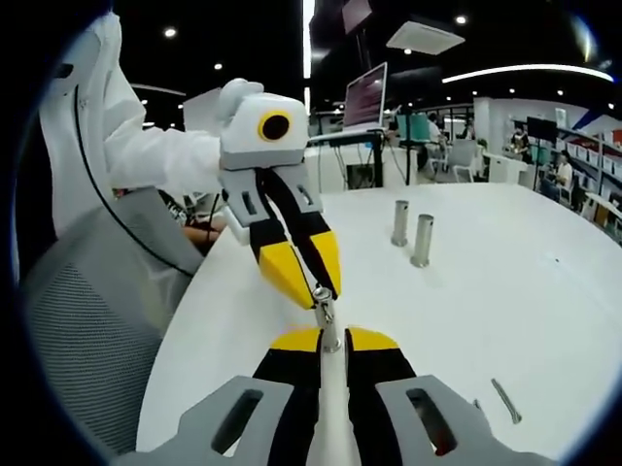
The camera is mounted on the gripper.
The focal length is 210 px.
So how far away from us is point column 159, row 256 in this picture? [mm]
About 235 millimetres.

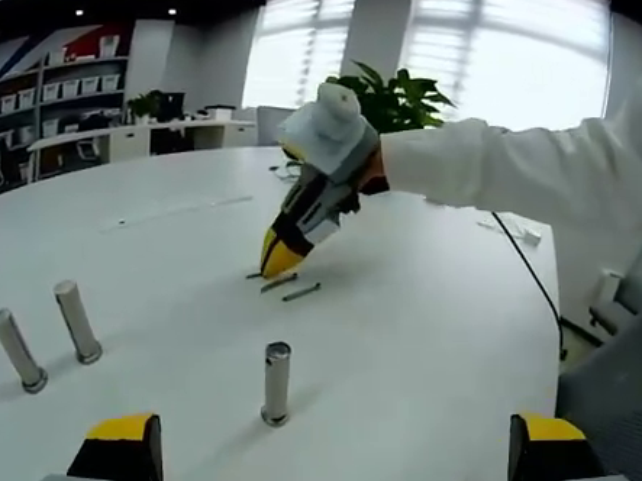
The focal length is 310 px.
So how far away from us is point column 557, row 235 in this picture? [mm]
About 1738 millimetres.

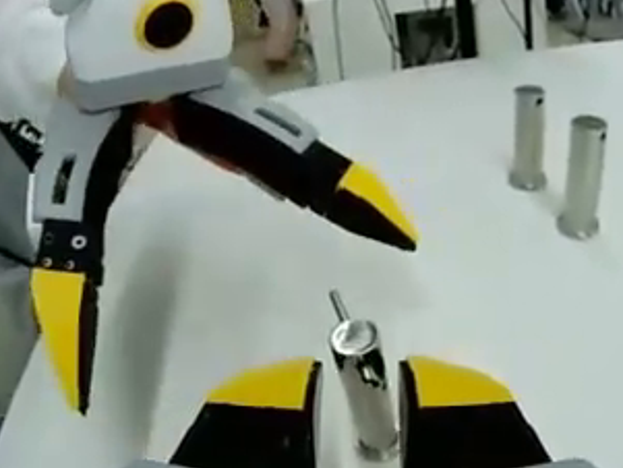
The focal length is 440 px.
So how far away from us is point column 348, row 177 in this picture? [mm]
About 205 millimetres.

